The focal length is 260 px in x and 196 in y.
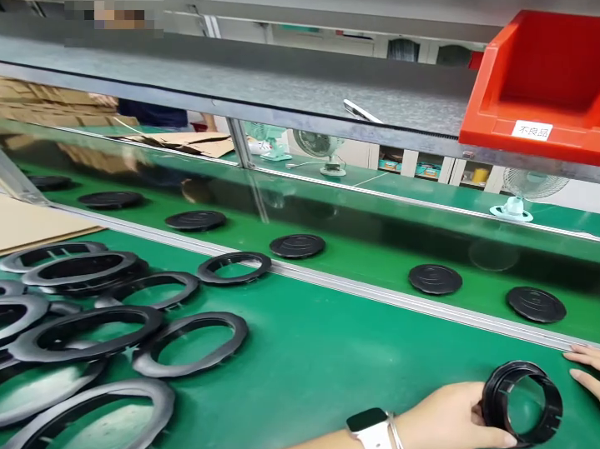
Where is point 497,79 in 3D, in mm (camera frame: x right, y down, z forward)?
(241, -257, 296)

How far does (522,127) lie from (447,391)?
0.393 meters

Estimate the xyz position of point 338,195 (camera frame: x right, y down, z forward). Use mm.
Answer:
(187, -200, 1422)

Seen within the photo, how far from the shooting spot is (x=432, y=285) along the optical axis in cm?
46.9

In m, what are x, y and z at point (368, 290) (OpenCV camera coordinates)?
(0.115, 0.167, 0.486)

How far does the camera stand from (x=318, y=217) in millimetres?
1393

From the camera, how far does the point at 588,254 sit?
60.0 centimetres

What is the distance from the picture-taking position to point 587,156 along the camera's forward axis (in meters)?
0.178

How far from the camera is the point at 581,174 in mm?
200

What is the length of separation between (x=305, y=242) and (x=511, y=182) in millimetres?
741

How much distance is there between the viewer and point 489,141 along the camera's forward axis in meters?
0.233

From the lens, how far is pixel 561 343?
28.7cm

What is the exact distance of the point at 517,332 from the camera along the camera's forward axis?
324 millimetres

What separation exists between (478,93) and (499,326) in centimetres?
45.0

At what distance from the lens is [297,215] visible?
5.003 feet
